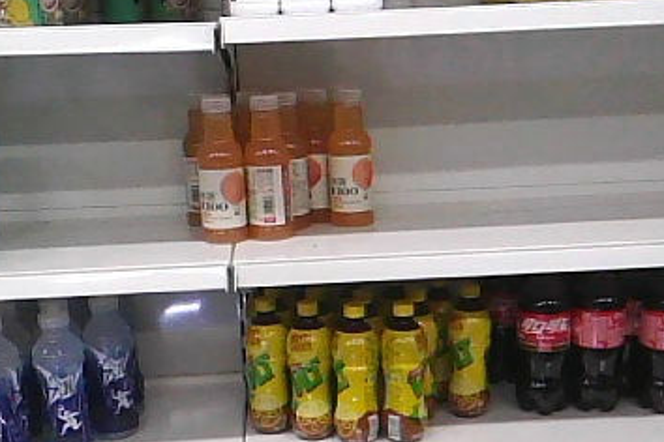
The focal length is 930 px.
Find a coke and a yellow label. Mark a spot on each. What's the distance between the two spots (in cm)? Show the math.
Coke: pixel (544, 311), depth ≈ 114.4 cm
Yellow label: pixel (469, 330), depth ≈ 115.0 cm
Gap in the image plane ≈ 9.4 cm
Depth gap = 115.0 - 114.4 = 0.6 cm
Straight-line distance = sqrt(gap in the image plane^2 + depth gap^2) = sqrt(9.4^2 + 0.6^2) = 9.4 cm
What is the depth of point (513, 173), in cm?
130.6
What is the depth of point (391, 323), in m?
1.120
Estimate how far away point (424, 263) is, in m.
1.011
